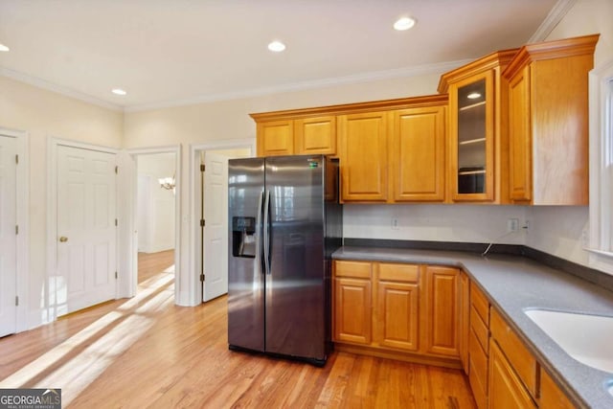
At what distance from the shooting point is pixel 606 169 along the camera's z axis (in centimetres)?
155

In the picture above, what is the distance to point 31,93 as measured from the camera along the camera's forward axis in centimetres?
309

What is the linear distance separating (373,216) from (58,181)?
11.6 feet

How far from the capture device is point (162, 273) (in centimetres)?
550

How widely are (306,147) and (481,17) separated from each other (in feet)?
5.43

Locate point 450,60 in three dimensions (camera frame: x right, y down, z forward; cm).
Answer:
(133, -133, 272)

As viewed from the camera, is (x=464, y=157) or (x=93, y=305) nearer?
(x=464, y=157)

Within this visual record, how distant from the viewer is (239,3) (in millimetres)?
1923

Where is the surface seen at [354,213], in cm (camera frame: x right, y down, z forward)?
(50, 9, 305)

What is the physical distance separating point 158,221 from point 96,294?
14.2 feet

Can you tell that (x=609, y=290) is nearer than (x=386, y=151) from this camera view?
Yes

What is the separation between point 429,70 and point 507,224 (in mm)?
1605

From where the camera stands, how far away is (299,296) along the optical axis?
2.44 m

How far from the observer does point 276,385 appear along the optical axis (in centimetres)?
216

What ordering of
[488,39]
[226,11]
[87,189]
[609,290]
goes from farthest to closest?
[87,189]
[488,39]
[226,11]
[609,290]

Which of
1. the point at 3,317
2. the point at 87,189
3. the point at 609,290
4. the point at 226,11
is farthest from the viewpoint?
the point at 87,189

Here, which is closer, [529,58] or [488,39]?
[529,58]

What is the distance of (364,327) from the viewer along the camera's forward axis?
8.11ft

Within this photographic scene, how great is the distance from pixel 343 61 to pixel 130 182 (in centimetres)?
322

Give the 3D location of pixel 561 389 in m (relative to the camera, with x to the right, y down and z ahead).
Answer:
(0.72, 0.52, 0.83)

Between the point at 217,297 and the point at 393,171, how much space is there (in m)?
2.95

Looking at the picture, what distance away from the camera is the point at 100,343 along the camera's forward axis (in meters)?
2.75

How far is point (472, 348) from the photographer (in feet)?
6.37
